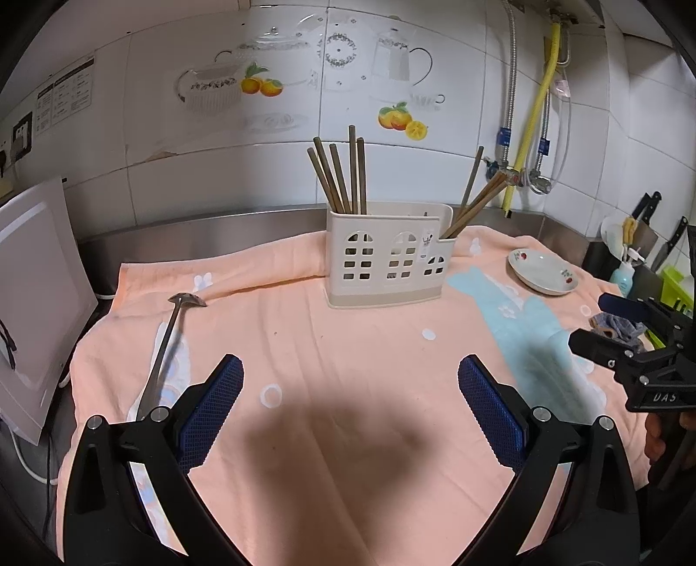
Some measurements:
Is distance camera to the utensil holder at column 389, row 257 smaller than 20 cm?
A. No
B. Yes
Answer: A
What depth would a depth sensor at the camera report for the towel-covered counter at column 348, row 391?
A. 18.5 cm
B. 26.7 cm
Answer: B
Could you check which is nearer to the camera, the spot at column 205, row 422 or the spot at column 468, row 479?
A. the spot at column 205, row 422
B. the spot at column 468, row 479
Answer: A
